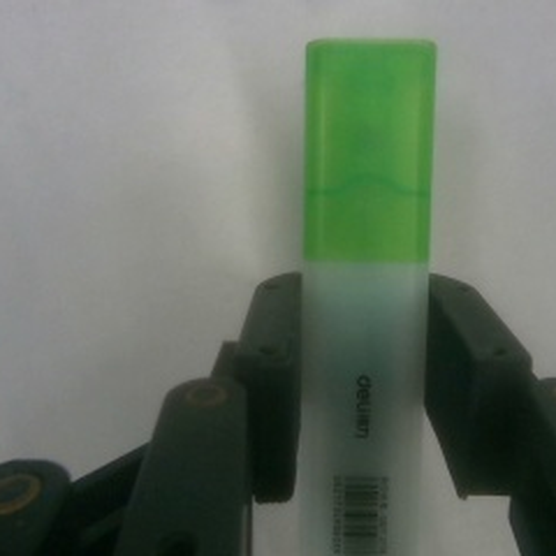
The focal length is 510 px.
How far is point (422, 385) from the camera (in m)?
0.084
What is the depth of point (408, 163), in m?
0.076
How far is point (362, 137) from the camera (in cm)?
7.6
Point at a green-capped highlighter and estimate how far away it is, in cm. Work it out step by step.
Pixel: (367, 209)
Endpoints: (305, 296), (427, 298)
Size in the image = √((427 - 305)² + (298 - 296)²) = 122 px
True size ≈ 1.9 cm
Depth = focal length × true size / size in the image = 510 × 1.9 / 122 = 7.9 cm
